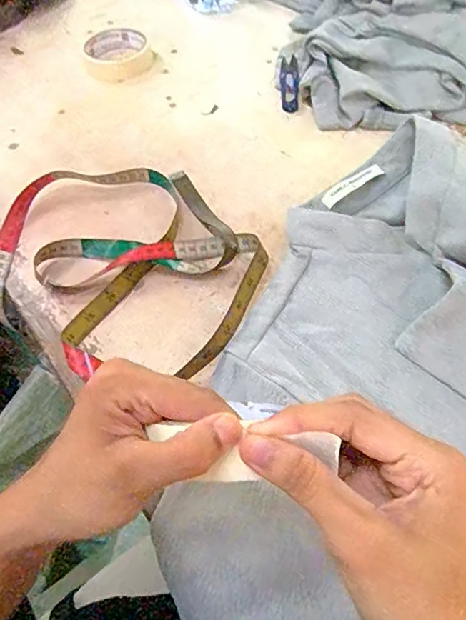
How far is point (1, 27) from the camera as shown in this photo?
26.94 inches

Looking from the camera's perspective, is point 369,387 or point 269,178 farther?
point 269,178

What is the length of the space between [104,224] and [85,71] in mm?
276

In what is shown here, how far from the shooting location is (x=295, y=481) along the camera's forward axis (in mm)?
191

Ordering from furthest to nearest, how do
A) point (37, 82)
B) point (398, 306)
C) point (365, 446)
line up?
1. point (37, 82)
2. point (398, 306)
3. point (365, 446)

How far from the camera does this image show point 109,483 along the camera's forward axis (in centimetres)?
20.1

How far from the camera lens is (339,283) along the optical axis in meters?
0.412

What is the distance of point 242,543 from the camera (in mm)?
304

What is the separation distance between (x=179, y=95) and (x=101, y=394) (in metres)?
0.485

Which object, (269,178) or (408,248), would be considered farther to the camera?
(269,178)

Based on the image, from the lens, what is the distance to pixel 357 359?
37.6cm

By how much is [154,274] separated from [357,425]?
277mm

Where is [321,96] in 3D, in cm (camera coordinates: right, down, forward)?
(10.0, -24.0, 54.6)

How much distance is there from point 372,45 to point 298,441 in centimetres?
52.0

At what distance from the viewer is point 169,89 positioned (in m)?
0.603

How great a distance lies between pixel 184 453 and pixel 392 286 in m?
0.273

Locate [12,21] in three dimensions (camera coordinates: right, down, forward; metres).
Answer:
(-0.313, -0.409, 0.690)

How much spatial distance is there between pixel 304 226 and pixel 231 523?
25.8 cm

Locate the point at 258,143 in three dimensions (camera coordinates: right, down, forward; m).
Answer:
(0.028, -0.184, 0.536)

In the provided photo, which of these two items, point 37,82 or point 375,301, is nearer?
point 375,301

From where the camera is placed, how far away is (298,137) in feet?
1.772

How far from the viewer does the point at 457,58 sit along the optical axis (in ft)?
1.744

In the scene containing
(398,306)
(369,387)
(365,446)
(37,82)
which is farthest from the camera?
(37,82)
